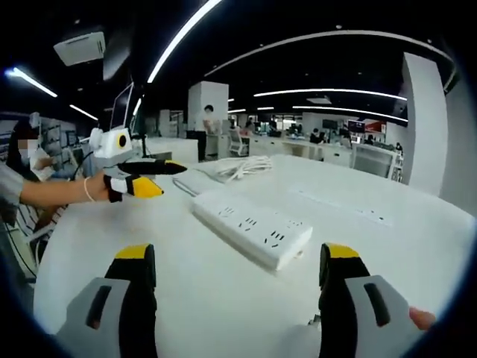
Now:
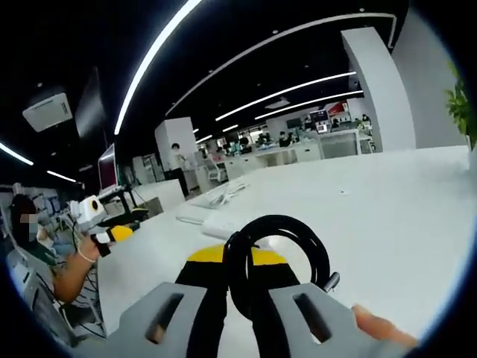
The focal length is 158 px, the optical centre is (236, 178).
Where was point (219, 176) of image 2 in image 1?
[240, 150]
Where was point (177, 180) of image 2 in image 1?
[196, 141]
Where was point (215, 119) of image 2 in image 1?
[253, 95]
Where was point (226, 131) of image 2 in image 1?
[260, 110]
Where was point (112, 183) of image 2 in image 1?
[119, 124]
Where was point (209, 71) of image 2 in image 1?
[260, 44]
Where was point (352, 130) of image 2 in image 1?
[391, 153]
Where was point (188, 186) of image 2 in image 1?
[207, 150]
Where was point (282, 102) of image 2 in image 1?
[325, 100]
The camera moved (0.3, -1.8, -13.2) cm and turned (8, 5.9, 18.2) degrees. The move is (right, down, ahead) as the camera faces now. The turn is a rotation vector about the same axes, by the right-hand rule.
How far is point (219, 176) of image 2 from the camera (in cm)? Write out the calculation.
Same point in image 1: (240, 150)
Lens distortion: small
With the camera's turn undone = (240, 150) rotated by (-8, -5.9, -18.2) degrees = (219, 175)
Parallax in y = 175 − 176 = -1 px, too small to triangulate
Depth ≈ 346.2 cm
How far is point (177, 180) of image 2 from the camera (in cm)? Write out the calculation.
Same point in image 1: (196, 141)
Lens distortion: small
With the camera's turn undone = (196, 141) rotated by (-8, -5.9, -18.2) degrees = (173, 180)
Parallax in x = 173 − 177 = -4 px, too small to triangulate
Depth ≈ 232.6 cm
